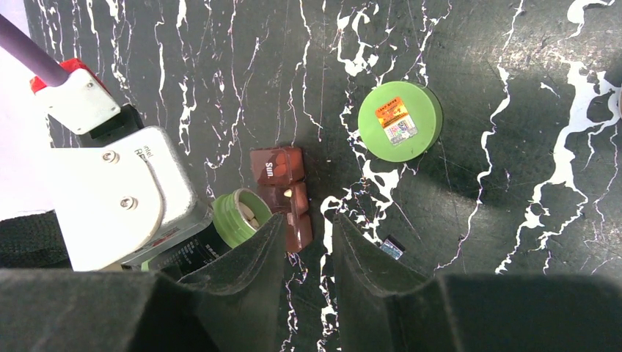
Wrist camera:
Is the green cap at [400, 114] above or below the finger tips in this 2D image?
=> Above.
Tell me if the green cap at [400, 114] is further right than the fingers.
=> Yes.
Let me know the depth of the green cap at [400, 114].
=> 0.191 m.
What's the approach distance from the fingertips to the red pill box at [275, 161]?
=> 0.089 m.
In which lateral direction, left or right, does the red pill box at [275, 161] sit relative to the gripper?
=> Left.
